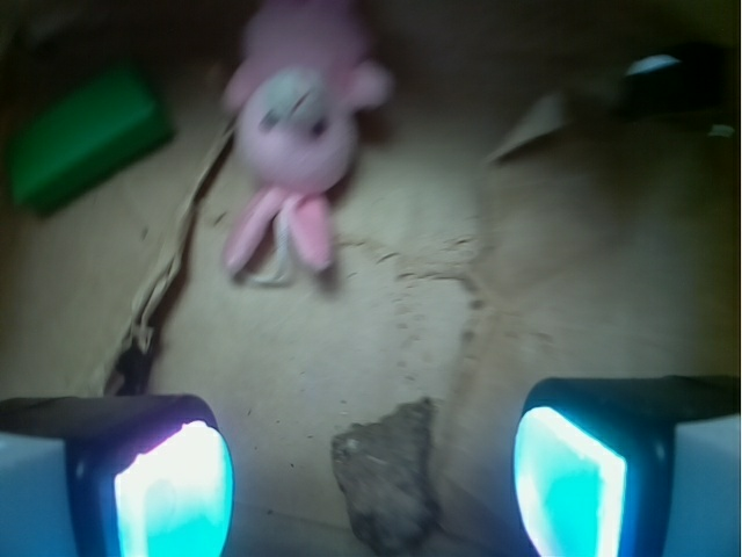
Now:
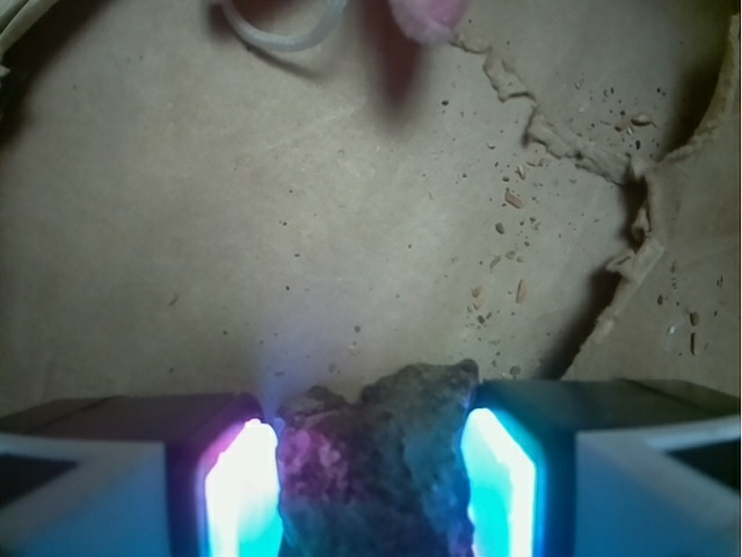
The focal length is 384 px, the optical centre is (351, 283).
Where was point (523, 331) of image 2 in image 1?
[433, 376]
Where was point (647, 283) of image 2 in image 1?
[495, 328]
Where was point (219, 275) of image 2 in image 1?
[268, 393]
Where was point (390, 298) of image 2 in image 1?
[355, 380]
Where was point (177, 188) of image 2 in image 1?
[239, 358]
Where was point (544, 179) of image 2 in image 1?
[418, 292]
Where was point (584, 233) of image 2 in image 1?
[450, 312]
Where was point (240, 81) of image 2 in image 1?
[255, 300]
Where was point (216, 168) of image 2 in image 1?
[254, 343]
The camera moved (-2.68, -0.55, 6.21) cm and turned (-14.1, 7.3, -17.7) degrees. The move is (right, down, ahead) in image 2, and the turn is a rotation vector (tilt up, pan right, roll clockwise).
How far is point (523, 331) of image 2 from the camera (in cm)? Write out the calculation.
Match in image 1: (433, 376)
Lens distortion: small
With the camera's turn undone = (433, 376) rotated by (14.1, -7.3, 17.7) degrees = (365, 292)
Shift in x = 365 − 523 = -158 px
Pixels from centre = 365 − 351 = 14 px
Depth = (focal length × move right − pixels from centre × move ahead) ÷ shift = (384 × (-2.68) − 14 × 6.21) ÷ (-158) = (-1029.12 − 86.94) ÷ (-158) = -1116.06 ÷ (-158) = 7.1 cm
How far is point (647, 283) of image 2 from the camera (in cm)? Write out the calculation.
Match in image 1: (495, 328)
Lens distortion: too large to triangulate
Depth ≈ 7.0 cm
